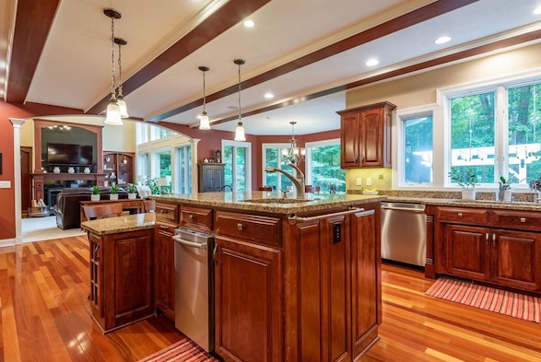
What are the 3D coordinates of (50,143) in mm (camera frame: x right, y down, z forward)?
(-7508, -1289, 9925)

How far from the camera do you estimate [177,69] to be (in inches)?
158

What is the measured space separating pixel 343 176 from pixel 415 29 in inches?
235

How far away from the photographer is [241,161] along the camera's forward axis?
9.62m

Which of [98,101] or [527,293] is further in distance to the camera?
[98,101]

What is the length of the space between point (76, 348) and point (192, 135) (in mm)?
6562

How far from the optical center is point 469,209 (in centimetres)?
300

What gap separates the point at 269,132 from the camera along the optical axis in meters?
9.13

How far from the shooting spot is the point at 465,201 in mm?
3248

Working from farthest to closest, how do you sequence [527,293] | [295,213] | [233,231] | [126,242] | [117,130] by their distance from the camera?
[117,130]
[527,293]
[126,242]
[233,231]
[295,213]

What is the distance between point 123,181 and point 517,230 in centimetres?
1440

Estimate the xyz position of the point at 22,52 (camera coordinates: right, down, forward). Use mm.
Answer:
(-2787, -1453, 3289)

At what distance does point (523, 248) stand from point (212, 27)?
3679 mm

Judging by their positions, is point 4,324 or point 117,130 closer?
point 4,324

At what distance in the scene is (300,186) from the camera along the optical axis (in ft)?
7.03

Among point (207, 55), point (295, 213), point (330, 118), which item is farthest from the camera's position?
point (330, 118)

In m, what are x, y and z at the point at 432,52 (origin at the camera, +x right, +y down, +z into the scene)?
(1.93, -1.53, 3.33)

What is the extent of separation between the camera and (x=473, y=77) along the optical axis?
11.4 feet

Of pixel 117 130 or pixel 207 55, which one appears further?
pixel 117 130

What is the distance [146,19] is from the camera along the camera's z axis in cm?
280

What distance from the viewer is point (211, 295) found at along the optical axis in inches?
73.5

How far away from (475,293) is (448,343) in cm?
118

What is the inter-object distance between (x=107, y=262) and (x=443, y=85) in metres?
4.31
